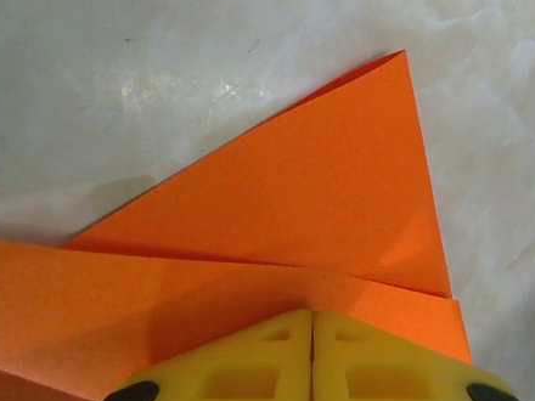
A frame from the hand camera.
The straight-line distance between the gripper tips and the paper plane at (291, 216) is 2.6 cm.
